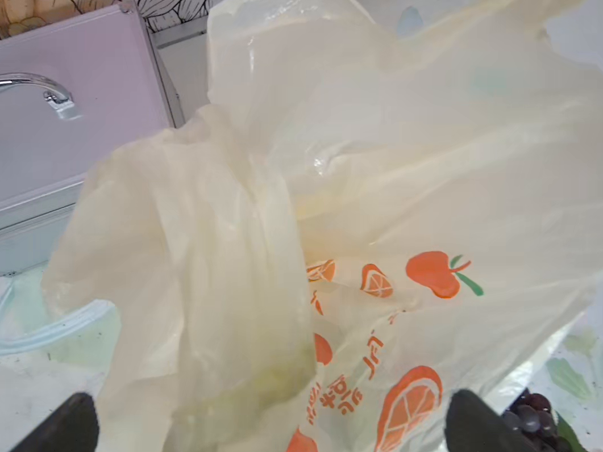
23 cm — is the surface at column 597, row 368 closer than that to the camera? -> No
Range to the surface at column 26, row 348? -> Roughly 42.3 cm from the viewpoint.
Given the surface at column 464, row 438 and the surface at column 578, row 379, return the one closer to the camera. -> The surface at column 464, row 438 is nearer.
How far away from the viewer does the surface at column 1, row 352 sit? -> I'd estimate 42.1 cm.
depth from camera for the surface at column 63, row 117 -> The surface at column 63, row 117 sits about 31.5 cm away.
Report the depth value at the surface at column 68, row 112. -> I'd estimate 31.6 cm.
